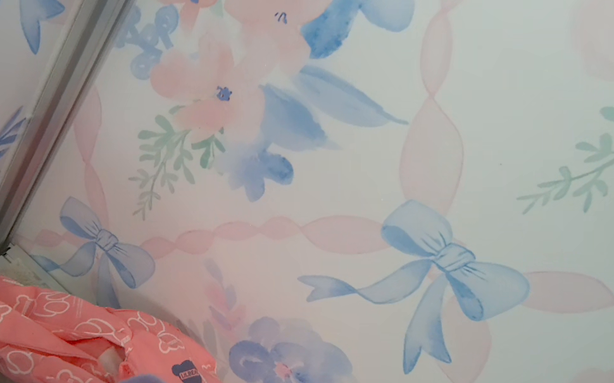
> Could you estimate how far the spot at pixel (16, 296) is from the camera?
The depth is 0.408 metres.
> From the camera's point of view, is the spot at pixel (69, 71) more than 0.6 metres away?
no
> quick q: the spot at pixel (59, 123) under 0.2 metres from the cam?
no
